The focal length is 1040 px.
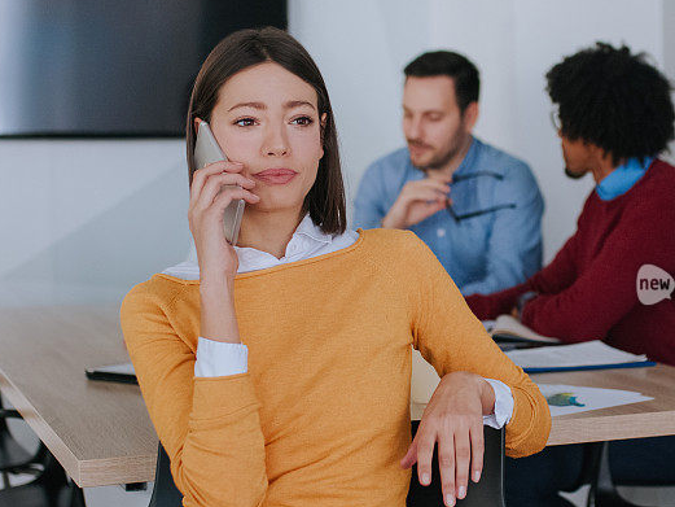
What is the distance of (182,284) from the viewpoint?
140 centimetres

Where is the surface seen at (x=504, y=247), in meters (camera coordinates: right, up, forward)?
(0.53, 0.02, 3.28)

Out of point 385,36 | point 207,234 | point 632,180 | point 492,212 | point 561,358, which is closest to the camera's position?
point 207,234

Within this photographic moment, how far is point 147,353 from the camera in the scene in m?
1.31

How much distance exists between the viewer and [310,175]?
1.44 meters

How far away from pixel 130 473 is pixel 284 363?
0.99ft

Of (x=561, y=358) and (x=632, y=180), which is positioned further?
(x=632, y=180)

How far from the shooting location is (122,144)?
372cm

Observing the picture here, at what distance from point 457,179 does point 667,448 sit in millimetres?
1374

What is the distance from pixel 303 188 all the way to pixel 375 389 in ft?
0.98

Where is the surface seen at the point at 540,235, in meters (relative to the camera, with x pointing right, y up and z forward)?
(0.66, 0.06, 3.34)

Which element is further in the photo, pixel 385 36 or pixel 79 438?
pixel 385 36

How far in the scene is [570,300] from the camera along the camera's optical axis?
2.35 meters

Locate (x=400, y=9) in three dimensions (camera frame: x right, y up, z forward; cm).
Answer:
(25, 94, 405)

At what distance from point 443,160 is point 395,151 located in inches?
12.9

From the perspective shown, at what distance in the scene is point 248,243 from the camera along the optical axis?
1436 millimetres

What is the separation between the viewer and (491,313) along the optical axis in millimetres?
2726

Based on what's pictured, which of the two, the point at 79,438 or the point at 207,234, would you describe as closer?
the point at 207,234

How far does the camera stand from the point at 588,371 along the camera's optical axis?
6.59 ft

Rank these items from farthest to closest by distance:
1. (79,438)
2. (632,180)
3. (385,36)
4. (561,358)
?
(385,36)
(632,180)
(561,358)
(79,438)

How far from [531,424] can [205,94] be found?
630mm

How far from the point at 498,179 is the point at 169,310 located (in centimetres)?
219

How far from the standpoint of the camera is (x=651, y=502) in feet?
9.74
